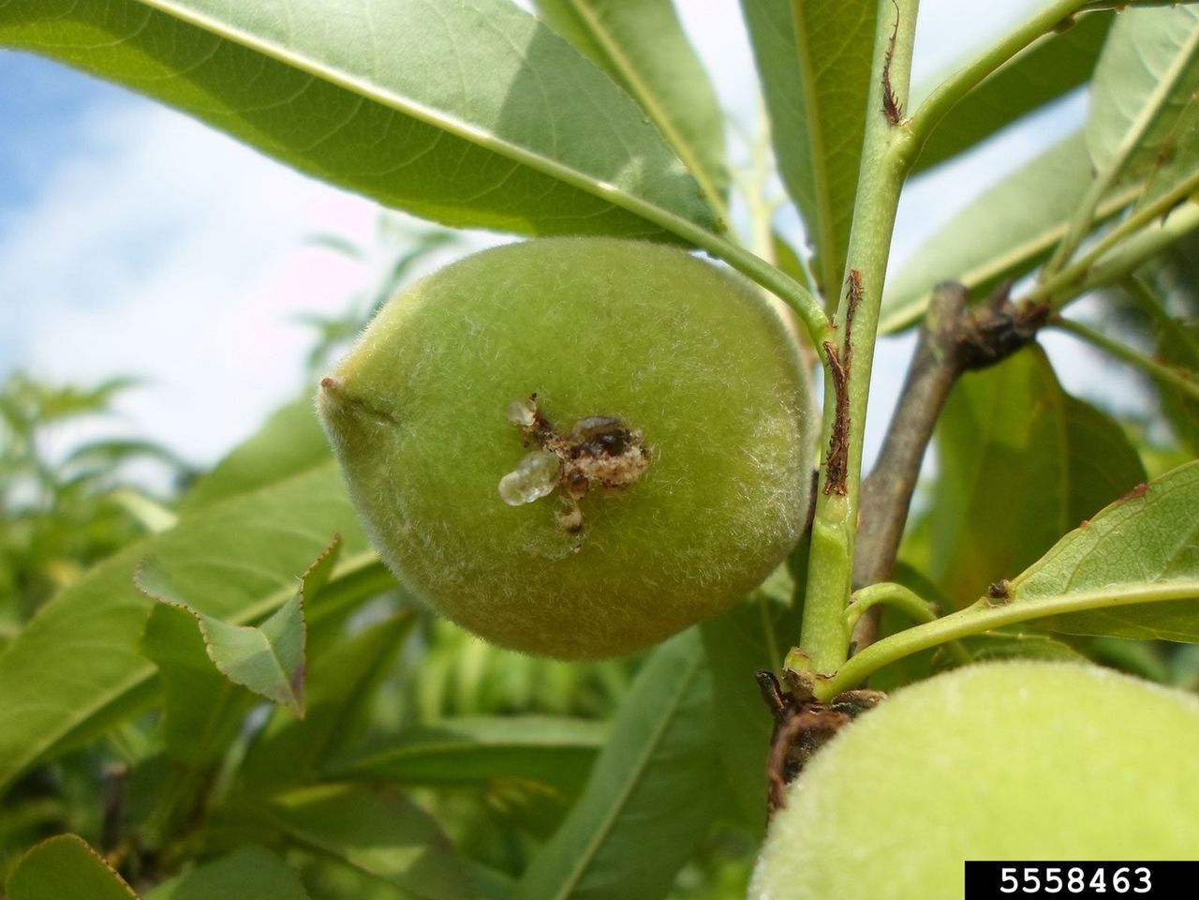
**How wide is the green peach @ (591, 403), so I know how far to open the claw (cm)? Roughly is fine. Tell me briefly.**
About 4cm, judging by the image.

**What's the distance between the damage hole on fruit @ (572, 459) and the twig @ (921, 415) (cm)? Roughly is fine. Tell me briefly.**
roughly 6cm

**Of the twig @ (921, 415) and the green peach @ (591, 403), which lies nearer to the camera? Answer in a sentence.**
The green peach is closer.

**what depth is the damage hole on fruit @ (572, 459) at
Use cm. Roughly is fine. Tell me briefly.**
About 16cm.

